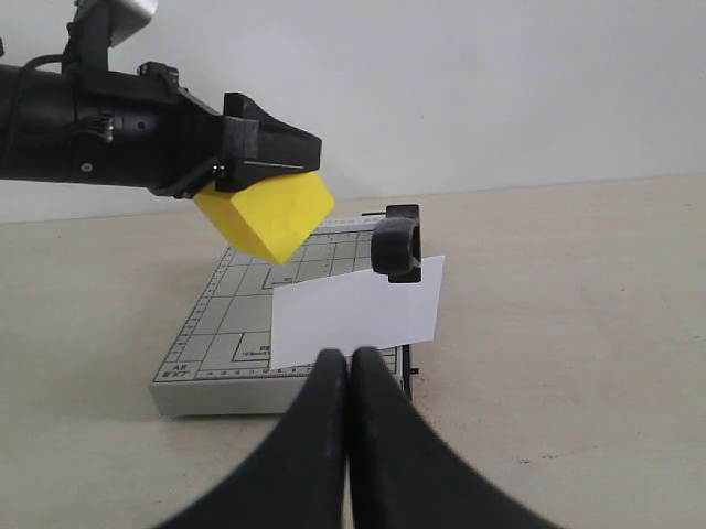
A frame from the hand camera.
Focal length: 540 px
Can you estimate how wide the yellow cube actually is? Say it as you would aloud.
five centimetres
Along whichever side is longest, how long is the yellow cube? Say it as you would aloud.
seven centimetres
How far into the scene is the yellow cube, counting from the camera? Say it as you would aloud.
thirty-two centimetres
